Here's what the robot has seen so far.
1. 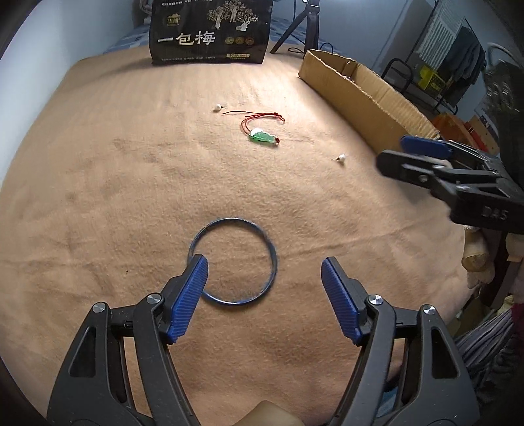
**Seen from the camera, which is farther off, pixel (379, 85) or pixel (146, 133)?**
pixel (379, 85)

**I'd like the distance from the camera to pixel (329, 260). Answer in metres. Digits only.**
0.107

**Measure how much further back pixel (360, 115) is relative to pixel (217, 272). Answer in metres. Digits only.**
0.106

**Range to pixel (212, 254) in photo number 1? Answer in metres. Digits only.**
0.151

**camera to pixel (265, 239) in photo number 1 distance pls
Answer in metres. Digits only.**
0.166

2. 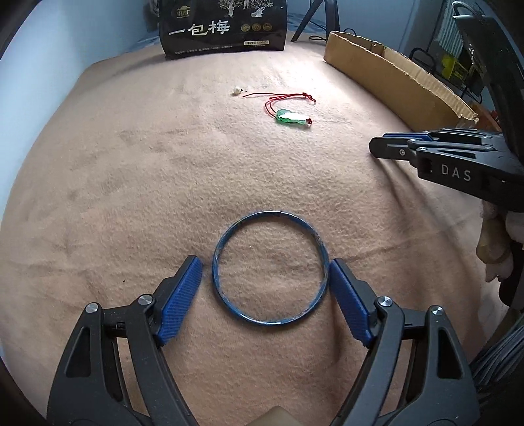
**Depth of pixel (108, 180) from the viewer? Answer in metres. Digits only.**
0.136

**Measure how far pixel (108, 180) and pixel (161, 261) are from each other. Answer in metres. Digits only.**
0.094

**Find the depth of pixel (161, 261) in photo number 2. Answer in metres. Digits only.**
0.111

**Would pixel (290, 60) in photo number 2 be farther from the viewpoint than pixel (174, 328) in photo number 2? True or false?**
True

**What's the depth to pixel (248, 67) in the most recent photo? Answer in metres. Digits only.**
0.246

